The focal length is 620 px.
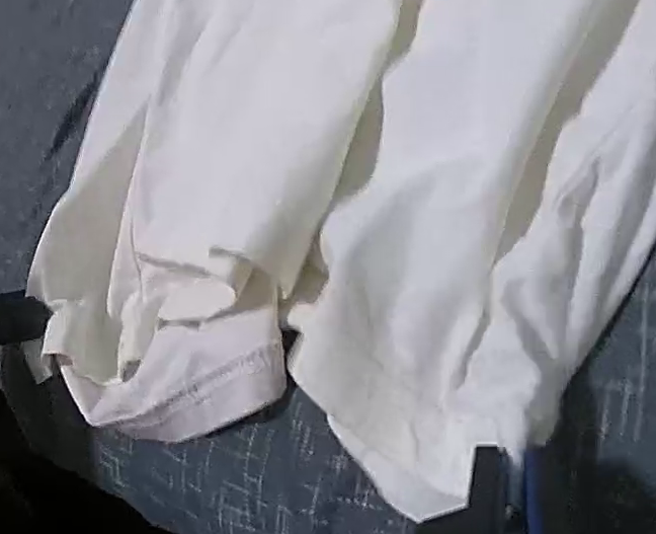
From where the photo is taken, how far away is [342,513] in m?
0.170

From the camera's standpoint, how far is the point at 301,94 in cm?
21.1

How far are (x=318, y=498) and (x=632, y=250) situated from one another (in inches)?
4.46

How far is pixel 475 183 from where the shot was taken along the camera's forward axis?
15.7 cm

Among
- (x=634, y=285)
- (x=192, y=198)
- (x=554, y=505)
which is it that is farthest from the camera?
(x=192, y=198)

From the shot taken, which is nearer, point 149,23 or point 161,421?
point 161,421

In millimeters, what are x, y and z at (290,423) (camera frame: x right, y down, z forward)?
(-13, 48, 190)

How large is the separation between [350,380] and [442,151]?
69 millimetres

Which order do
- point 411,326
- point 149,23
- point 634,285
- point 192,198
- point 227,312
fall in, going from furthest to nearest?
point 149,23 > point 192,198 > point 227,312 > point 411,326 > point 634,285

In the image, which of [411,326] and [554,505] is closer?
[554,505]

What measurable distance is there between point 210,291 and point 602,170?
0.129m

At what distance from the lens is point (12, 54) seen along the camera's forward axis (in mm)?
544

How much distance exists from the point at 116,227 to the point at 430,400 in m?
0.179

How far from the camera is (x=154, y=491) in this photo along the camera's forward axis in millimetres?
233

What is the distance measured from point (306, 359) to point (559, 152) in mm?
91

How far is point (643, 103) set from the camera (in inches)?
5.39

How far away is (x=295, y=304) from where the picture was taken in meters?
0.193

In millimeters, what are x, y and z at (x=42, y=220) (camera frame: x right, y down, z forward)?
(-187, -31, 369)

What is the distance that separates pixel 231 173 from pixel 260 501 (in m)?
0.110

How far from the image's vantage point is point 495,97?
0.162 m

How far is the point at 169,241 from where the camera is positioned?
223mm

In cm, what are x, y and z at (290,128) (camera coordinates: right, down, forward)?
(-1.4, -4.6, 20.4)

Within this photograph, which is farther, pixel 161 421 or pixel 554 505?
pixel 161 421
